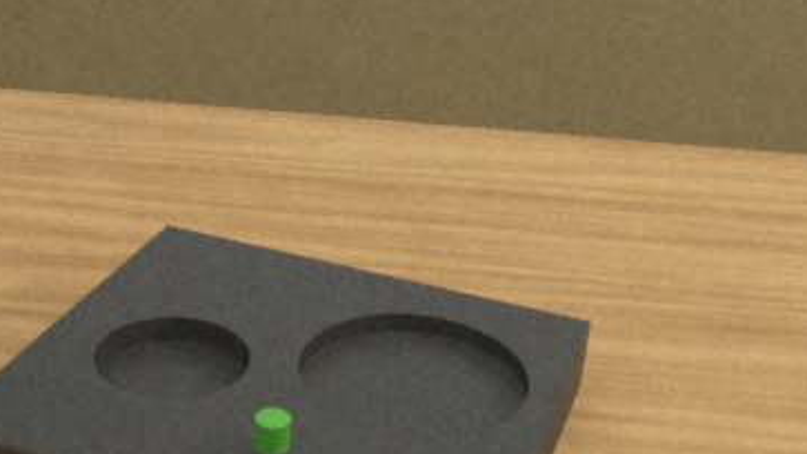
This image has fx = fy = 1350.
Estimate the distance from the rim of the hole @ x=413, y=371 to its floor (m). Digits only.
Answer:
0.004
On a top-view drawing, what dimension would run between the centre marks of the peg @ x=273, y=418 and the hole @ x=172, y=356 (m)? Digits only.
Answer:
0.036
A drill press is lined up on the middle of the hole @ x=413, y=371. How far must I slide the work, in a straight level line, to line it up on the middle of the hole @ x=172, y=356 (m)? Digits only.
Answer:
0.048
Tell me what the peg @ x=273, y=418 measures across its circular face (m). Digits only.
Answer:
0.006
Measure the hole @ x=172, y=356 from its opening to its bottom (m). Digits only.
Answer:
0.006
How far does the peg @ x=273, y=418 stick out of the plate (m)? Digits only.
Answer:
0.006
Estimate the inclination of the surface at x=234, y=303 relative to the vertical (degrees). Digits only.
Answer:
90
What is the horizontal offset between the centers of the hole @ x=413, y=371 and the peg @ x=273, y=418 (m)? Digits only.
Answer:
0.039
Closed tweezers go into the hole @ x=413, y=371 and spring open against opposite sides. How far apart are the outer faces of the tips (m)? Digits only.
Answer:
0.046
